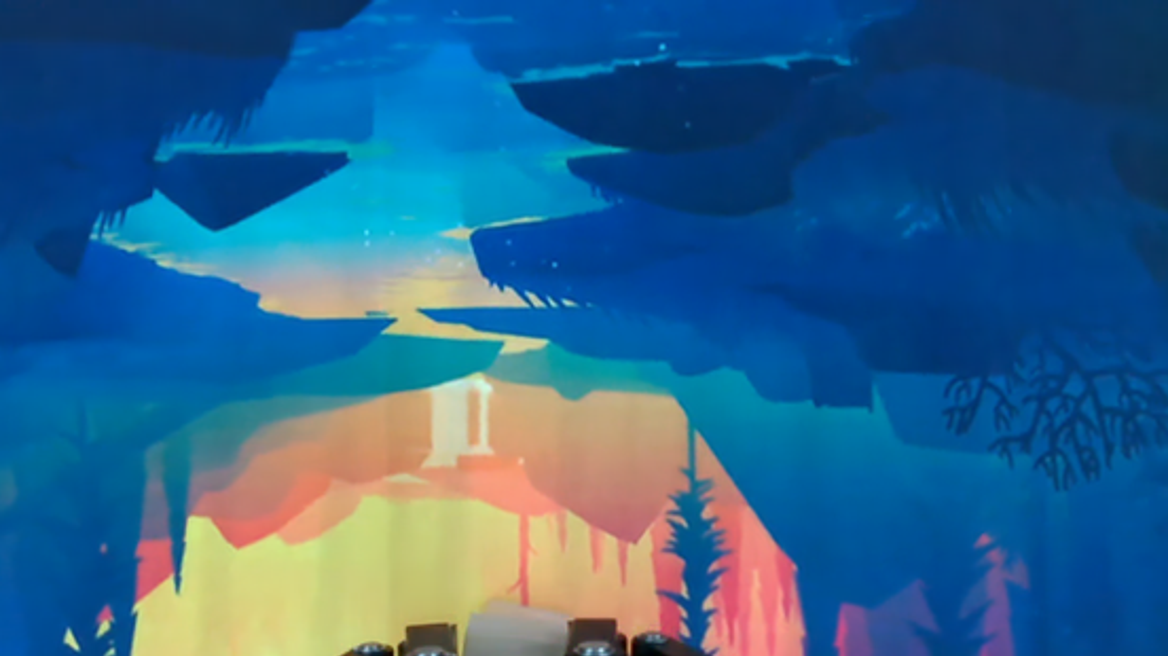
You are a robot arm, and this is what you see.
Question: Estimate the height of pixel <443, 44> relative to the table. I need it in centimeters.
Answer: approx. 0.0 cm

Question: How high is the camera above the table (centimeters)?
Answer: approx. 33.0 cm

